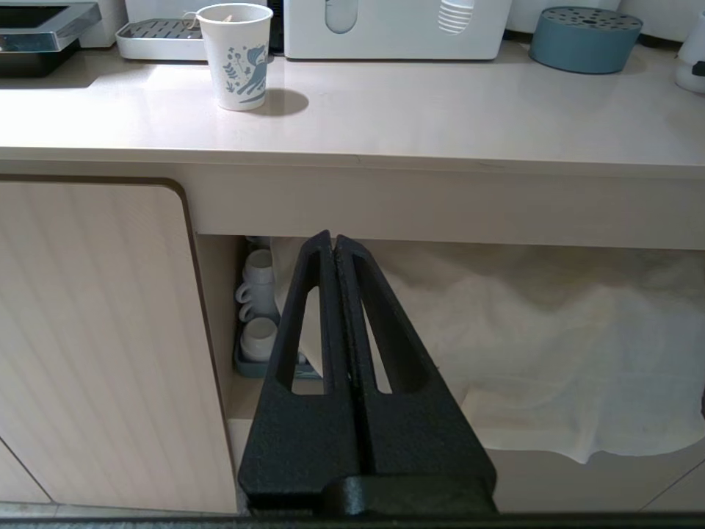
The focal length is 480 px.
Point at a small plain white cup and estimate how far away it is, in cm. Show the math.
Position in the image: (257, 340)
Edge pixels: (252, 361), (263, 317)
Apparent span = sqrt((263 - 252)^2 + (361 - 317)^2) = 45 px
Actual span ≈ 7.7 cm
Depth = focal length * actual span / apparent span = 480 * 7.7 / 45 = 82.1 cm
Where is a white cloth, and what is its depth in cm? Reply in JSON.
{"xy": [570, 336], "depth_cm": 72.0}
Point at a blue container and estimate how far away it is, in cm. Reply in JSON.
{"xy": [587, 35], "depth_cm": 57.1}
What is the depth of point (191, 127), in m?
0.477
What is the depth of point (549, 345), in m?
0.729
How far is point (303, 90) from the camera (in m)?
0.547
